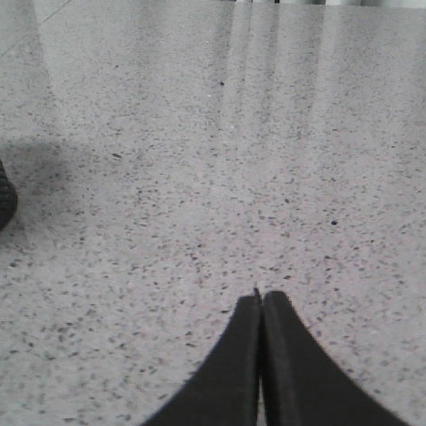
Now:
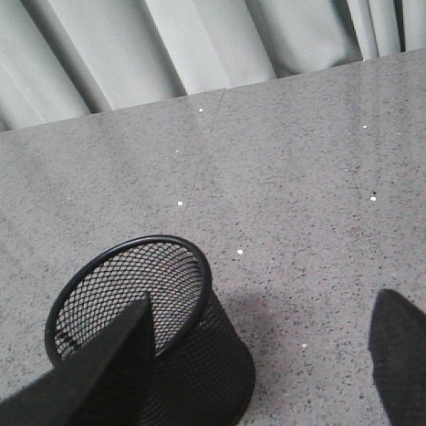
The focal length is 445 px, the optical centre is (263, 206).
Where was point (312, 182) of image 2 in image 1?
[155, 68]
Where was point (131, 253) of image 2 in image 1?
out of view
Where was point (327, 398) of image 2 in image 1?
[108, 236]
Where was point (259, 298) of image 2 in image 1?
[51, 147]
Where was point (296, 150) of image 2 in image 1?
[145, 45]
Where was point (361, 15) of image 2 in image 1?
out of view
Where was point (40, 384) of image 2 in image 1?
on the gripper
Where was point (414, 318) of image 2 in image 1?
on the gripper
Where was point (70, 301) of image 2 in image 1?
out of view
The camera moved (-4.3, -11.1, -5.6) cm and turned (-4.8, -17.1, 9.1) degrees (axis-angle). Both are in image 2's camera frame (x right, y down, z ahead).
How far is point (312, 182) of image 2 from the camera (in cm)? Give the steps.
Match in image 1: (155, 68)
Lens distortion: small
Without the rotation = (155, 68) rotated by (4.8, 17.1, -9.1) degrees = (265, 40)
Shift in y = 40 − 182 = -142 px
Pixels from centre = 40 − 206 = -166 px
Depth = (focal length × move down − pixels from centre × move ahead) / shift = (445 × (-11.1) − (-166) × (-5.6)) / (-142) = (-4939.5 − 929.6) / (-142) = -5869.1 / (-142) = 41.3 cm
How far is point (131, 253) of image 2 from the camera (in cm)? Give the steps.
Match in image 1: out of view, so can't triangulate
Depth ≈ 27.0 cm
